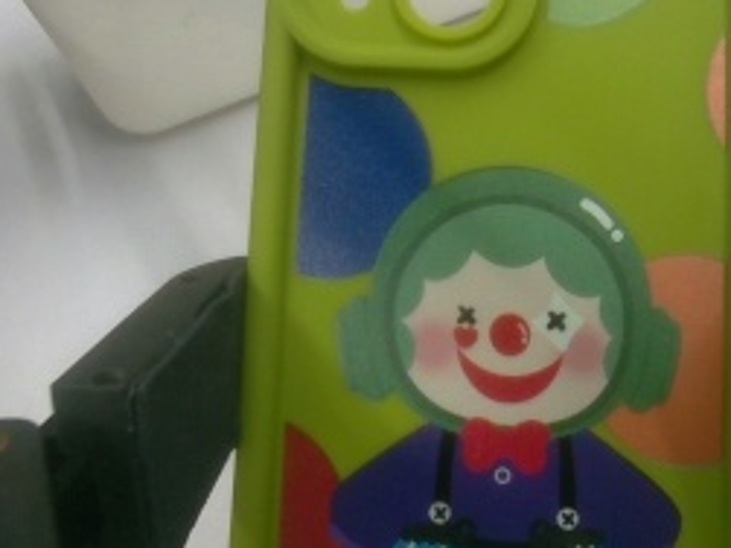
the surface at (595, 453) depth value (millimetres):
79
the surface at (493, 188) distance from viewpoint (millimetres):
81
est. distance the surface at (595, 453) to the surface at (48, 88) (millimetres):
291
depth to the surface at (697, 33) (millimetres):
77
